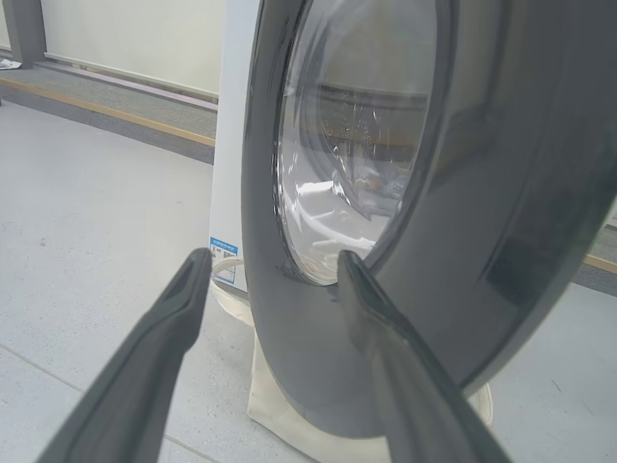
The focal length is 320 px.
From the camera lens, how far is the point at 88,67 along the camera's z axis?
1.523 meters

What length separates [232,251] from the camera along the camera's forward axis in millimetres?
667

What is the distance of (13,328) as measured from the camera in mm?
553

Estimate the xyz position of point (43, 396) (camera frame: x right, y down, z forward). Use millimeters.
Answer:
(-435, 273, 475)

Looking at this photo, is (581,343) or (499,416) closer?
(499,416)

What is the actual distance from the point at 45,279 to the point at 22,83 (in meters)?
1.306

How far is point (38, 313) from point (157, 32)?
1.320 metres

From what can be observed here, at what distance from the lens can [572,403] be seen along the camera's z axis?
0.705 metres

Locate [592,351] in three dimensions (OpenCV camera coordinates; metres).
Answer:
(0.744, 0.315, 0.854)

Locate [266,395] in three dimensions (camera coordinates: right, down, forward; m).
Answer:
(-0.062, 0.242, 0.461)

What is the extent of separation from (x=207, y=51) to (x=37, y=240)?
3.401ft

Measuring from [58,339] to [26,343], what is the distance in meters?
0.053

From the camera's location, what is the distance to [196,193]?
1109 millimetres

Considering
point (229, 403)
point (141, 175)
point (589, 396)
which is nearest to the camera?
point (229, 403)

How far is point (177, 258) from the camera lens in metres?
0.820

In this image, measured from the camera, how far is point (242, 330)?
65.8 cm

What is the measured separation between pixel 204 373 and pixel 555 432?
2.285 feet

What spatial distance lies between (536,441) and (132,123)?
5.419ft

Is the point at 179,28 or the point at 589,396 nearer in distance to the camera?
the point at 589,396

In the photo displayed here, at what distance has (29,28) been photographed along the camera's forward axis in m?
1.416

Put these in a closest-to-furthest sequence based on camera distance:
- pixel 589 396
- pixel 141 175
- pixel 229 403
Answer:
pixel 229 403 < pixel 589 396 < pixel 141 175

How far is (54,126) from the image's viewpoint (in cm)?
131.0

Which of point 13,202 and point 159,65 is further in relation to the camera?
point 159,65
